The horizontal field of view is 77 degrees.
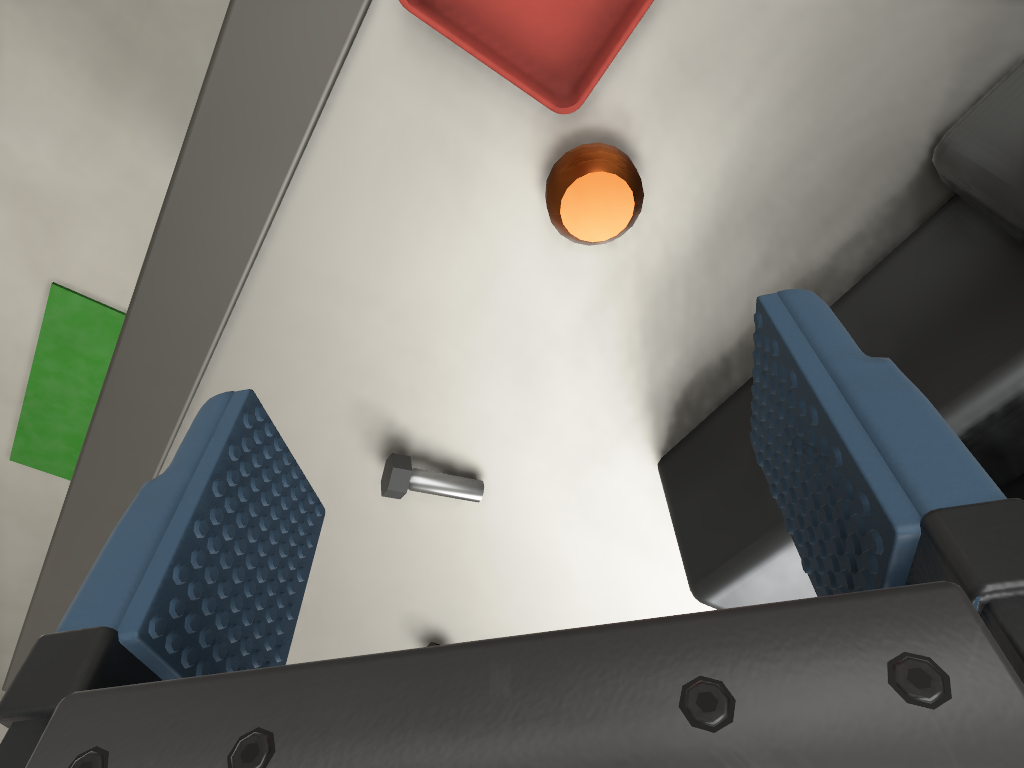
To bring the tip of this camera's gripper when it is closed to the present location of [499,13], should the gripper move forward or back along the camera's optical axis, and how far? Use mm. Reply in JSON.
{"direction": "forward", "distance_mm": 145}

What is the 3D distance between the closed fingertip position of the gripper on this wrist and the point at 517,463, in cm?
32.6

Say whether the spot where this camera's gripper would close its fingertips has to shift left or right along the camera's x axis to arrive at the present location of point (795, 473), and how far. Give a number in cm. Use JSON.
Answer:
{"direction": "right", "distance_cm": 4.8}

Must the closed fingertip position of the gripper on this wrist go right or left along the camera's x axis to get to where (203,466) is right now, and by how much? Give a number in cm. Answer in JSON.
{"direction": "left", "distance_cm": 5.2}

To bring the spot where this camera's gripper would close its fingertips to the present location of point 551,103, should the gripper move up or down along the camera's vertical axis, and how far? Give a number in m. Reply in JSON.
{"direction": "up", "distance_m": 0.128}

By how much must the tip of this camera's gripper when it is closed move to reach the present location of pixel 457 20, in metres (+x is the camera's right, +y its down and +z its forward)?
(-0.024, -0.162, 0.145)

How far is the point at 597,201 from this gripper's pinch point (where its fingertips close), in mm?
206

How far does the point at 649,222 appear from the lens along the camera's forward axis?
34.1 cm

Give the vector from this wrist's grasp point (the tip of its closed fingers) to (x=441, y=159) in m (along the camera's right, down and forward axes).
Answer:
(-0.035, -0.117, 0.187)

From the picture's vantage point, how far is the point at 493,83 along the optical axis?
29.6cm

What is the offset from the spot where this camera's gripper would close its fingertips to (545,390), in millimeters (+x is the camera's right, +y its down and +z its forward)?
(21, -2, 281)

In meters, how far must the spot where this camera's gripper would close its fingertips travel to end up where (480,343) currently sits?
0.259

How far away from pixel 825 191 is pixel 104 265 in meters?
1.376

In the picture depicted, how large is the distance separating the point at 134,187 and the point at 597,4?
1.192 metres

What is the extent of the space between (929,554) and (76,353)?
5.503 ft

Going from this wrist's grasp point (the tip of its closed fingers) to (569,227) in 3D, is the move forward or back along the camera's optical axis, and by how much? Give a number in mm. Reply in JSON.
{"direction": "forward", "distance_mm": 187}

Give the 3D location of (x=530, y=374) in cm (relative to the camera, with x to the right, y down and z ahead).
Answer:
(1.2, -0.6, 40.3)

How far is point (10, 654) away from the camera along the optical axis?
7.257ft

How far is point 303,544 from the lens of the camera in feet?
0.437

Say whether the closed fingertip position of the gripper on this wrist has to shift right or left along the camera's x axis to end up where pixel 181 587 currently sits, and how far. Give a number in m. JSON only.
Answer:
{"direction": "left", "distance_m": 0.049}
